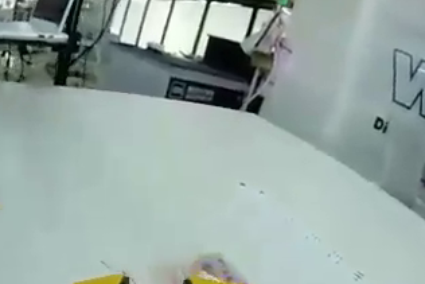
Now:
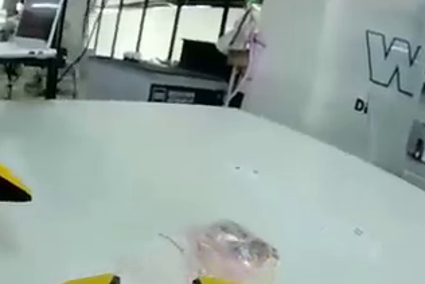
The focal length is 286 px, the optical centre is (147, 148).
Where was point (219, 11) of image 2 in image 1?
[248, 11]
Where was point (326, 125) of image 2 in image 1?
[343, 140]
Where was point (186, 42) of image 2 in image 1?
[211, 38]
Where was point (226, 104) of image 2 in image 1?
[244, 107]
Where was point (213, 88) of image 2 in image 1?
[233, 88]
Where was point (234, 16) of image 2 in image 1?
[263, 18]
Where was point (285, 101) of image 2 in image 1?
[305, 110]
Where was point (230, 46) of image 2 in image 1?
[255, 48]
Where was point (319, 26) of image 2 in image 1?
[347, 38]
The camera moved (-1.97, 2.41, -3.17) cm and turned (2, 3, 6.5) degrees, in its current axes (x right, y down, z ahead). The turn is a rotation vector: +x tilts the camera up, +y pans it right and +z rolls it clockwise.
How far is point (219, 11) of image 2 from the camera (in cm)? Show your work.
In image 1: (248, 11)
Lens distortion: too large to triangulate
Depth ≈ 375.0 cm
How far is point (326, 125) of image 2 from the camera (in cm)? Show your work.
In image 1: (343, 140)
Lens distortion: too large to triangulate
Depth ≈ 240.6 cm
